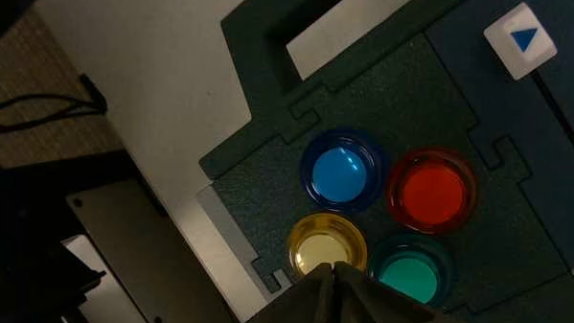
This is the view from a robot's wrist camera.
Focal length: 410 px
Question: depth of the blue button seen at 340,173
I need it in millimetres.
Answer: 148 millimetres.

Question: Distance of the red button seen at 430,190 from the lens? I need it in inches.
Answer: 5.6 inches.

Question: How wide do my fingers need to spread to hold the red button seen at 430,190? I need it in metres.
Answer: 0.030 metres.

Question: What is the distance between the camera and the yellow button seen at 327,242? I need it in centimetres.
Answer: 15.7 centimetres.

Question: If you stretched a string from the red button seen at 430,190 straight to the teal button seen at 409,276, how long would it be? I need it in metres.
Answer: 0.033 metres.

